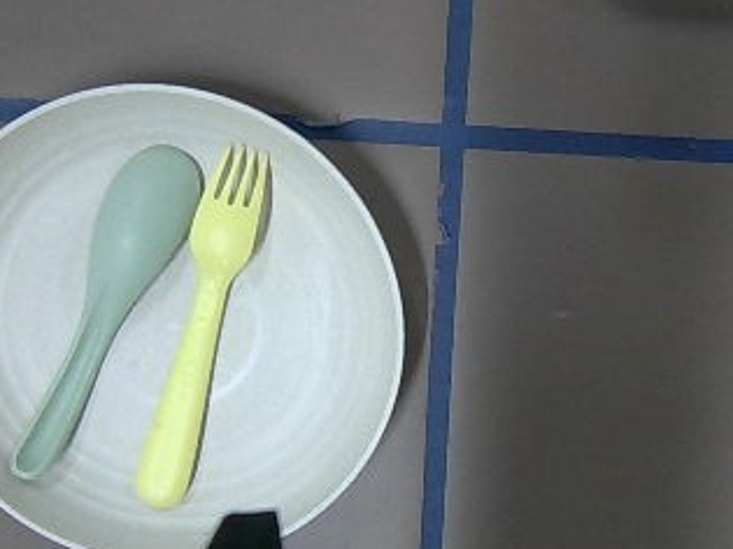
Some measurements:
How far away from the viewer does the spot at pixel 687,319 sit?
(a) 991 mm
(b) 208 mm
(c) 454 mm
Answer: c
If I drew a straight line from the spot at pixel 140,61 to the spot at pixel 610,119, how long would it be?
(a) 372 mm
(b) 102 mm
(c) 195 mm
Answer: c
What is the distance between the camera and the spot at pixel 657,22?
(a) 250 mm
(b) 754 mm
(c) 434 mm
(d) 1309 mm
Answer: c
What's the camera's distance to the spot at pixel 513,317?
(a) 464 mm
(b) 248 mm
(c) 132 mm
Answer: a
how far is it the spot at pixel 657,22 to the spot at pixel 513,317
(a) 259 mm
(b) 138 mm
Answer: b
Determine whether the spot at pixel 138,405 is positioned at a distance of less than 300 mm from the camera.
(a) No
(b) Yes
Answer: a
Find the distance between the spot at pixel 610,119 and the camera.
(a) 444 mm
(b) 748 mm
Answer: a
